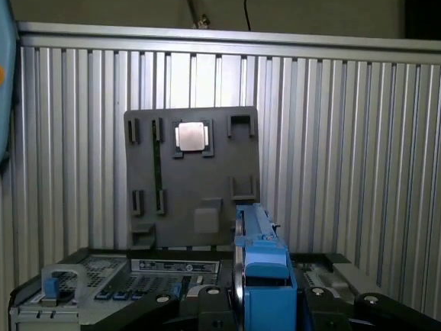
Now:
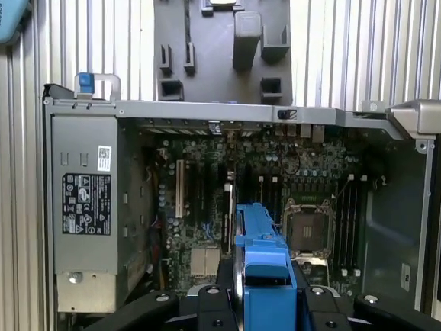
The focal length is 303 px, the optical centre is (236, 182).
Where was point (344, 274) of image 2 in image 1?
out of view
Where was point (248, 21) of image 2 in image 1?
[205, 220]
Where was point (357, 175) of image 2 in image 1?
hidden
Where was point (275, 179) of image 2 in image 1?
hidden
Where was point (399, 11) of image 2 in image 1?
[365, 149]
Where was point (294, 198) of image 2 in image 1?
out of view
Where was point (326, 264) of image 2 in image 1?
out of view
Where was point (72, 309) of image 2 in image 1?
out of view
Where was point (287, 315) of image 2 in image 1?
moved
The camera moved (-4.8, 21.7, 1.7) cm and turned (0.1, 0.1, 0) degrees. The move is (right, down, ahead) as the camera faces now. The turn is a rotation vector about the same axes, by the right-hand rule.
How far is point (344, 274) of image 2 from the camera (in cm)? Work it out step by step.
Same point in image 1: out of view, so can't triangulate
Depth by eye ≈ 45.6 cm
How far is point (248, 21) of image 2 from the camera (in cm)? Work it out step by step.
Same point in image 1: (205, 220)
Lens distortion: small
Without the rotation = (205, 220) rotated by (-0.1, -0.1, 0) degrees = (204, 221)
Shift in y = 221 − 21 = 200 px
Pixels from centre = 221 − 182 = 39 px
Depth = (focal length × move down − pixels from centre × move ahead) ÷ shift = (303 × 21.7 − 39 × 1.7) ÷ 200 = (6575.1 − 66.3) ÷ 200 = 6508.8 ÷ 200 = 32.5 cm
